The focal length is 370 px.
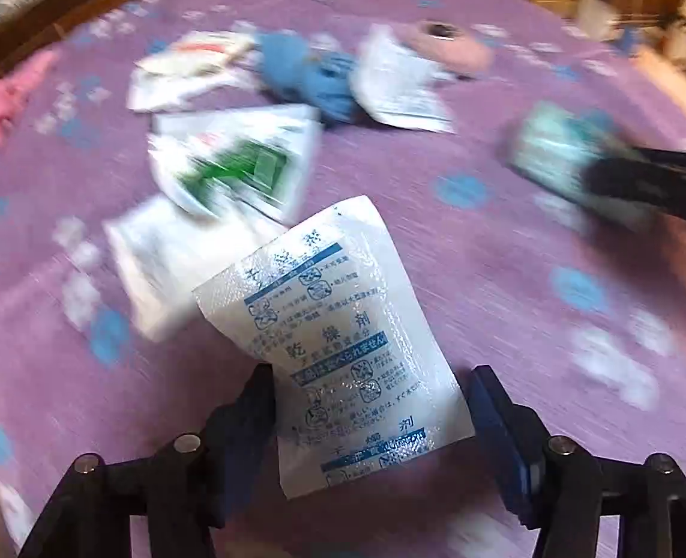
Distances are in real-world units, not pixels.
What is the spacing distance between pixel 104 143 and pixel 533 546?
314mm

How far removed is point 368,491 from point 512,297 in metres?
0.09

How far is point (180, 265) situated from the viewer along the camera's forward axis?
0.14 m

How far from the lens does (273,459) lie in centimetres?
11.3

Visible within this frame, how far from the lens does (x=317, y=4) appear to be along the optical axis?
0.28 metres

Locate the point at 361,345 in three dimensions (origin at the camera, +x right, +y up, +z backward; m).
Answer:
(0.005, -0.020, -0.111)

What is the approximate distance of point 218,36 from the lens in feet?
0.80

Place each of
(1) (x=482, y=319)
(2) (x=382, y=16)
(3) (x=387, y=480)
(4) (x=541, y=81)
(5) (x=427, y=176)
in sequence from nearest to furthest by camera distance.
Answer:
(3) (x=387, y=480) → (1) (x=482, y=319) → (5) (x=427, y=176) → (4) (x=541, y=81) → (2) (x=382, y=16)

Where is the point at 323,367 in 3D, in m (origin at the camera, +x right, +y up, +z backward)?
(-0.006, -0.028, -0.112)

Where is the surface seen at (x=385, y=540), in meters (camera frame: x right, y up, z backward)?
(0.012, -0.086, -0.099)

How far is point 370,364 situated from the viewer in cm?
11.2

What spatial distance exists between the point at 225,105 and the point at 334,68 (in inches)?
3.19

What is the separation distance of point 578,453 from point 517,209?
0.397ft

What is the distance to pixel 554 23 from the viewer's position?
258mm

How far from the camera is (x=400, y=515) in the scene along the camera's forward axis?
103 millimetres

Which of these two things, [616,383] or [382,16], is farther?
[382,16]

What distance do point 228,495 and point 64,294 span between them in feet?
0.47

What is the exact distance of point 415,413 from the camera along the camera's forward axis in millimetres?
113

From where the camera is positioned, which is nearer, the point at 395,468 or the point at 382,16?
the point at 395,468

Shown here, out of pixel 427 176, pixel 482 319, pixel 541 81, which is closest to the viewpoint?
pixel 482 319

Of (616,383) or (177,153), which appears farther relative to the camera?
(177,153)

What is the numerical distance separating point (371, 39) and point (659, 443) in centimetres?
25.1

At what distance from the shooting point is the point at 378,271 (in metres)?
0.11
